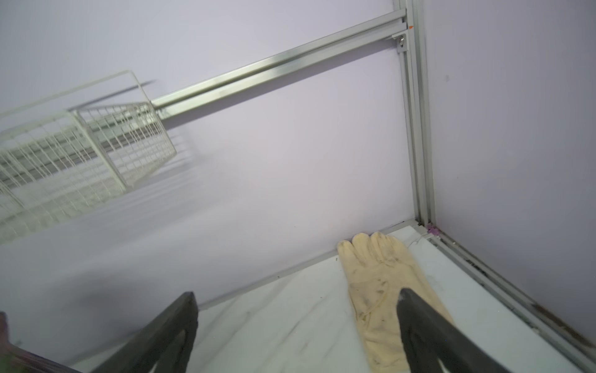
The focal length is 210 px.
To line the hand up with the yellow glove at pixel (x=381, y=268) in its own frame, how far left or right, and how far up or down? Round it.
It's 7 in to the right and 9 in down in the gripper's frame.
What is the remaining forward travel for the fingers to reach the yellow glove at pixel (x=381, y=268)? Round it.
Looks like 9 in.
